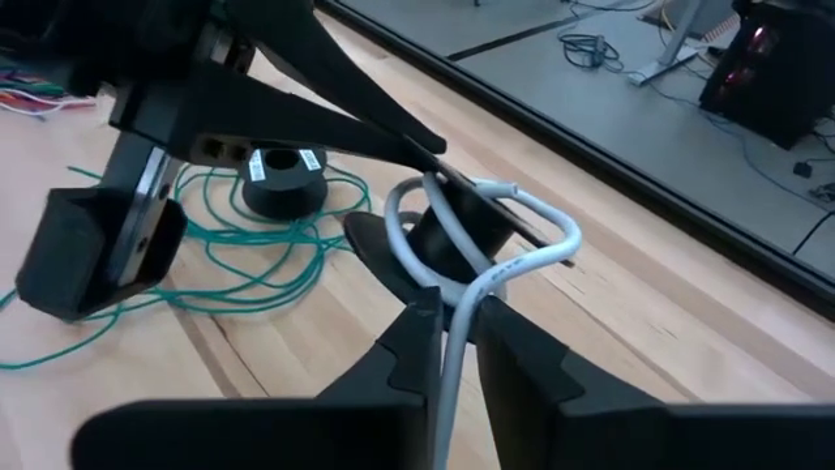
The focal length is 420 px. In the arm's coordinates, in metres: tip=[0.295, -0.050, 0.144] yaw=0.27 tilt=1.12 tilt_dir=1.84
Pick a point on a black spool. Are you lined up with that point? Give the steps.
Black spool: pixel (432, 244)
Spot straight below the gripper: below the picture
Offset right in the picture ~ -0.007 m
Offset up in the picture ~ 0.026 m
Picture right, in the arm's axes = (cos(yaw), sin(yaw)) = (cos(0.27), sin(0.27)) = (0.964, 0.267)
Picture up, in the arm's axes = (-sin(yaw), cos(yaw)) = (-0.267, 0.964)
Move = offset right * picture right + offset up * picture up = -0.007 * (0.964, 0.267) + 0.026 * (-0.267, 0.964) = (-0.014, 0.023) m
Target = tip + move = (0.295, -0.050) + (-0.014, 0.023) = (0.281, -0.027) m
Length of the move = sqrt((-0.014)**2 + 0.023**2) = 0.027 m
Lined up (within 0.02 m)? 0.027 >= 0.02, so no
